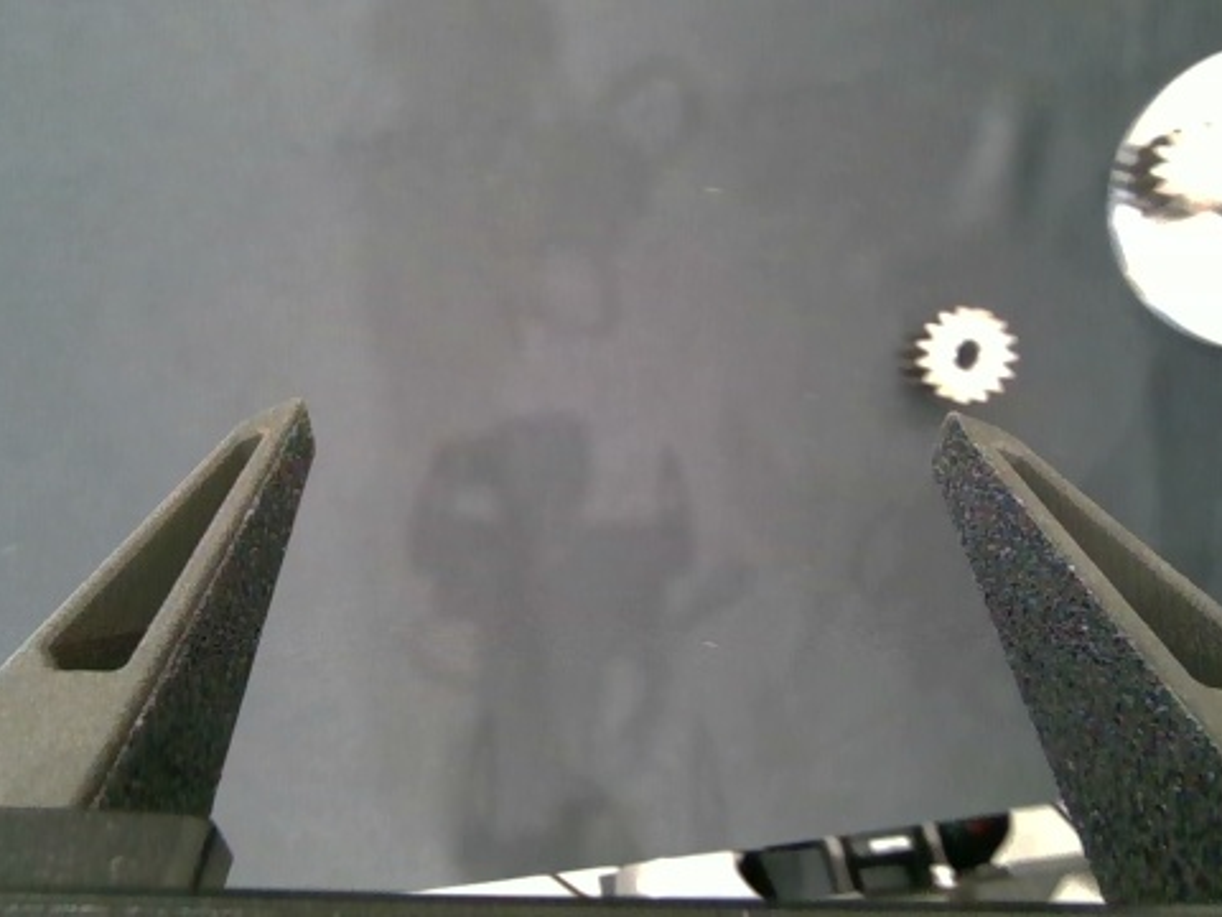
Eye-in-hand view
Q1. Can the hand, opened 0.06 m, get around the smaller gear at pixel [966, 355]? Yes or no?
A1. yes

